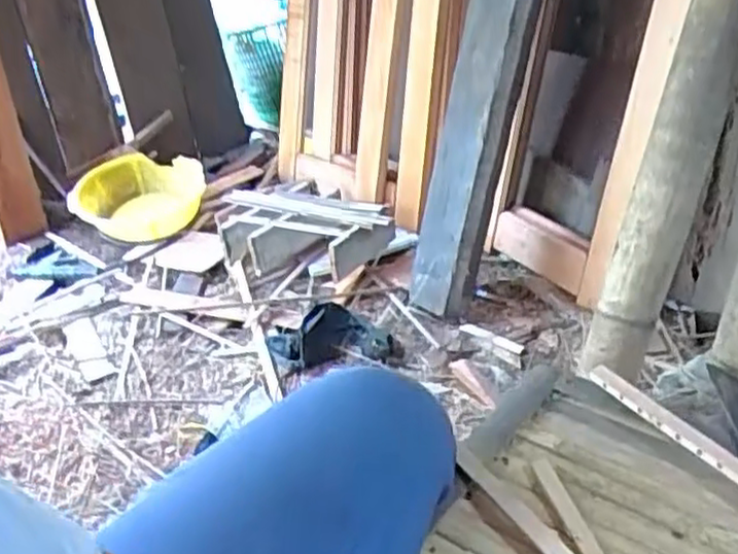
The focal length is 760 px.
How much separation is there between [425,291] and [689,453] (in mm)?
868

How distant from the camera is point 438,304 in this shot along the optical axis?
1367mm

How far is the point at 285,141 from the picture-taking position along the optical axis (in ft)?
6.697

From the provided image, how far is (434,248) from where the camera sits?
4.515 ft

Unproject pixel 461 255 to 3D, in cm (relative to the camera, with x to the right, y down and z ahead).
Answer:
(17.0, -3.9, 138.4)

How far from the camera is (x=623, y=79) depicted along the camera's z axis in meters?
1.362

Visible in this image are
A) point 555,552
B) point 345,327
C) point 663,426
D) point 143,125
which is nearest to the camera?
point 555,552

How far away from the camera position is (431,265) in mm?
1395

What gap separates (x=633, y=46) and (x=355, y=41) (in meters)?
0.591

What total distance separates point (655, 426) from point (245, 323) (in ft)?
3.096

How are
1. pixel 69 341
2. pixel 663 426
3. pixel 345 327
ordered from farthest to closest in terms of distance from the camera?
pixel 69 341 → pixel 345 327 → pixel 663 426

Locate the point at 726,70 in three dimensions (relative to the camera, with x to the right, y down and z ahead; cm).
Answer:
(45.9, -26.5, 95.0)

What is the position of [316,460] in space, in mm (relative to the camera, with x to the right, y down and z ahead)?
(-34, 120, 502)

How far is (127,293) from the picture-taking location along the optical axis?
1564mm

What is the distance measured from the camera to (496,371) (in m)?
1.235

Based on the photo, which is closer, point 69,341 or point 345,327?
point 345,327

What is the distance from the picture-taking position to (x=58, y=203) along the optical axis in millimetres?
1759

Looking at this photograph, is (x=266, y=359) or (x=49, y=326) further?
(x=49, y=326)

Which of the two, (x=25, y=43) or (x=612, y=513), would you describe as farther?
(x=25, y=43)

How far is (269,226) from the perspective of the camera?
1525 mm

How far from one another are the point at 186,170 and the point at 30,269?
40.1 cm

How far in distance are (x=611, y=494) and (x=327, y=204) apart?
1.072 meters

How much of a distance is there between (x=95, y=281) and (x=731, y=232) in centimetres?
124.3
